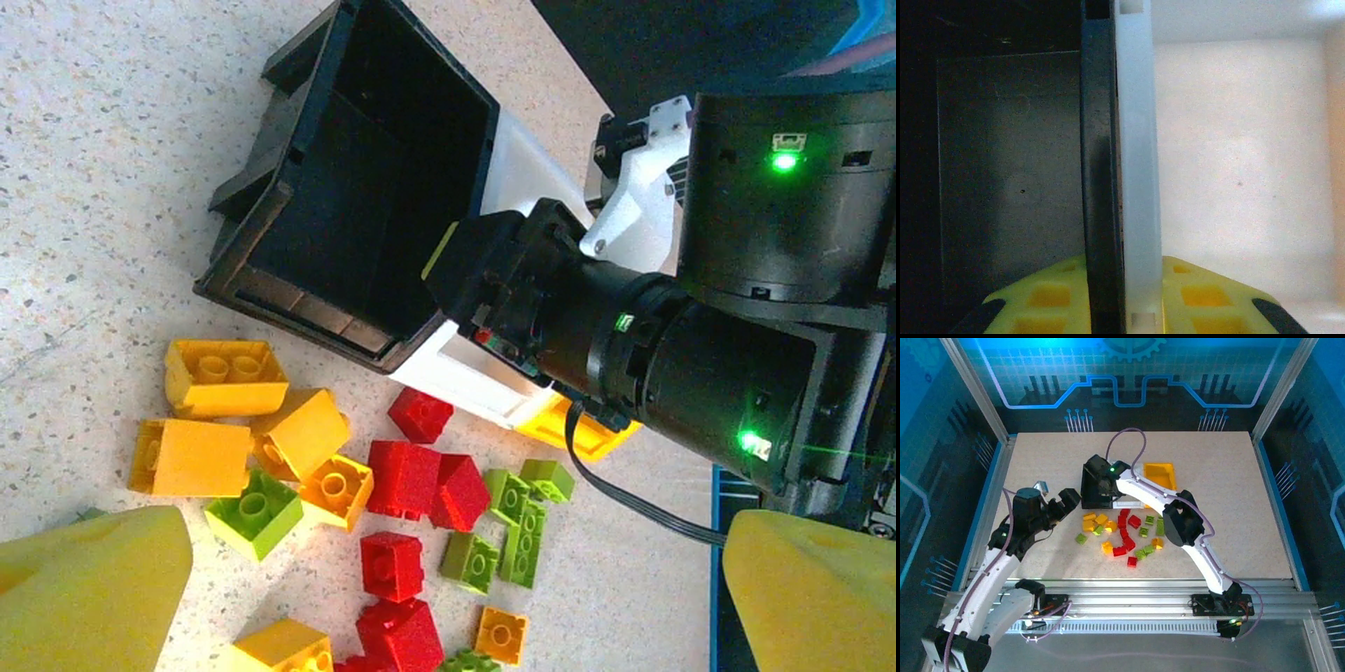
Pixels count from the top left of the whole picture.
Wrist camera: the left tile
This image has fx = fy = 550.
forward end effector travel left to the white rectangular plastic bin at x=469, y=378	23.3 centimetres
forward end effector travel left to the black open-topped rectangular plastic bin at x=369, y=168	30.3 centimetres
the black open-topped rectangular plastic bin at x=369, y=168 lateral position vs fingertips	5.8 centimetres to the left
